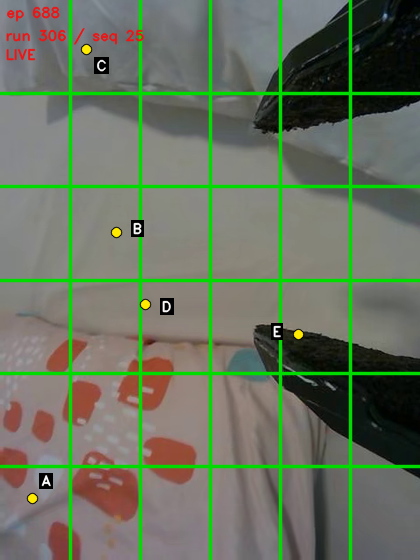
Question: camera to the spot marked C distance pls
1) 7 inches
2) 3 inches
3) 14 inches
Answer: 3)

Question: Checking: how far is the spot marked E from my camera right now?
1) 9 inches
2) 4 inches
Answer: 2)

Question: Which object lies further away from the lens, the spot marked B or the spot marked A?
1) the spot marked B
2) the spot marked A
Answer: 1)

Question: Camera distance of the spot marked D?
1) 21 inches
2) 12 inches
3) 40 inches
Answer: 1)

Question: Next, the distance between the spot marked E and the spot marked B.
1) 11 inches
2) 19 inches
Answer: 2)

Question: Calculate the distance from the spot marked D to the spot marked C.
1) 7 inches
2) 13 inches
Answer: 2)

